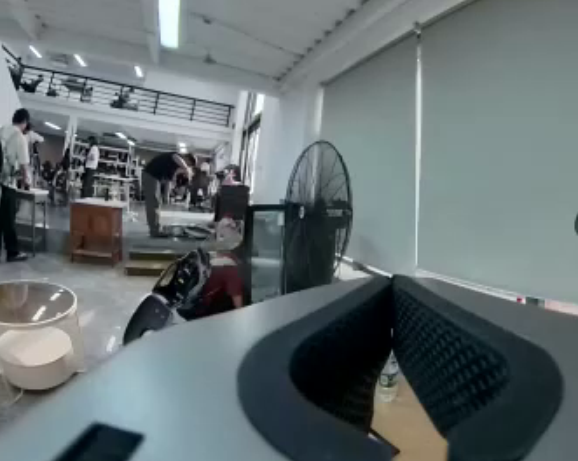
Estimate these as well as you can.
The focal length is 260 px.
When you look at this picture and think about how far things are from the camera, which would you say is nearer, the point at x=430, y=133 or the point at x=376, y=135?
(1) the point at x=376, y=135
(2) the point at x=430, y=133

(2) the point at x=430, y=133

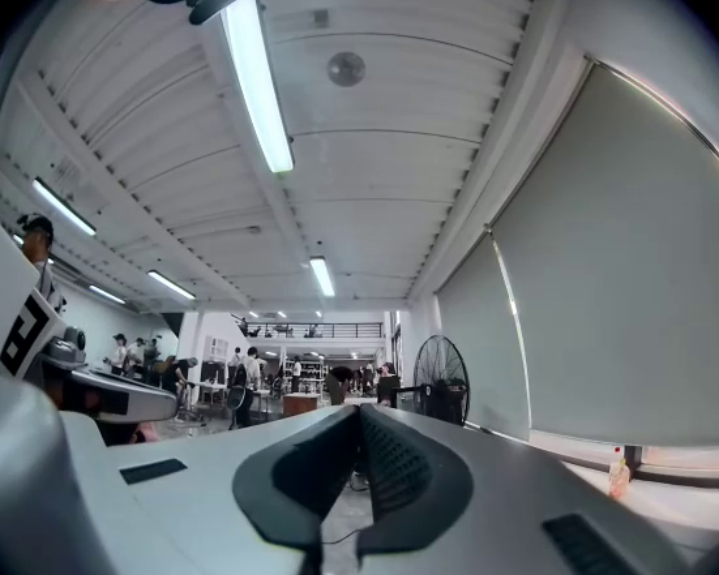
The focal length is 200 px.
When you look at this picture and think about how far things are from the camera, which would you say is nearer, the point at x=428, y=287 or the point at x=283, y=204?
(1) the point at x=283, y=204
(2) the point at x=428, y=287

(1) the point at x=283, y=204

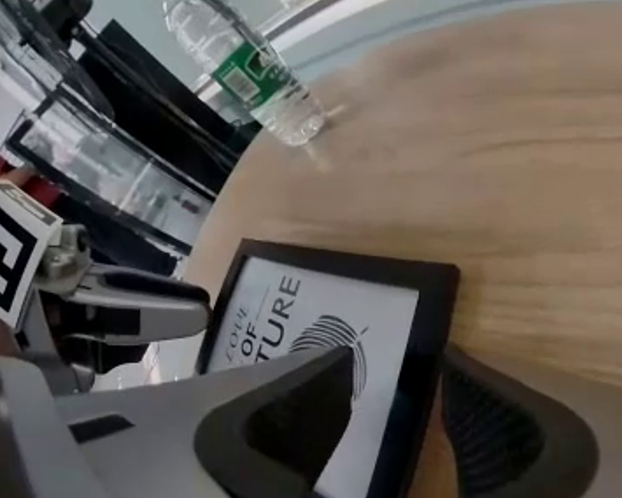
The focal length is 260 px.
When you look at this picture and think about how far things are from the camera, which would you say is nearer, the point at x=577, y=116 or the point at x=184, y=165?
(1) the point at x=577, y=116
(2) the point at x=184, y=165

(1) the point at x=577, y=116

